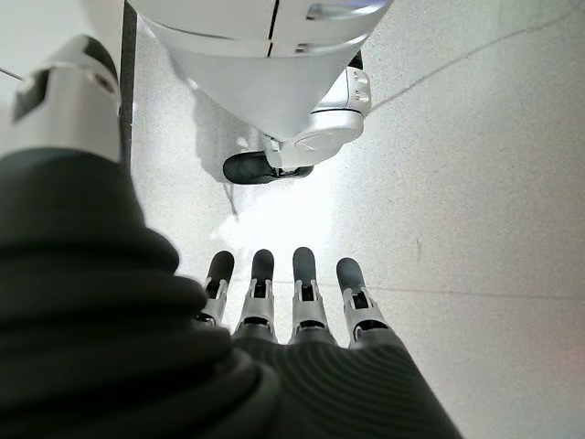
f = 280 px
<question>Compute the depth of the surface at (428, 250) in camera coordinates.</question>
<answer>roughly 0.749 m</answer>
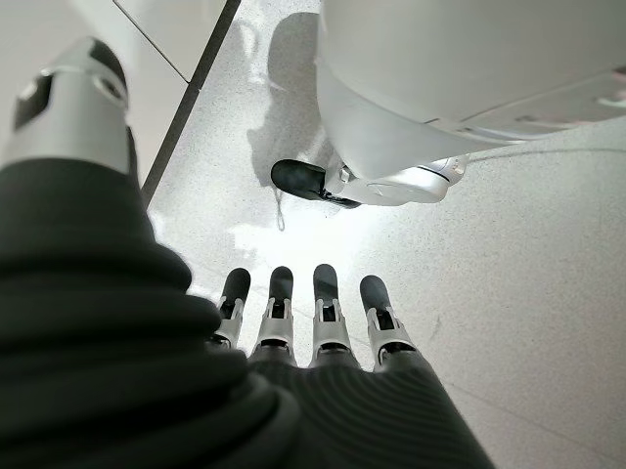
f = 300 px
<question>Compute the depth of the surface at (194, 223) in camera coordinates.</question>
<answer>roughly 0.589 m</answer>
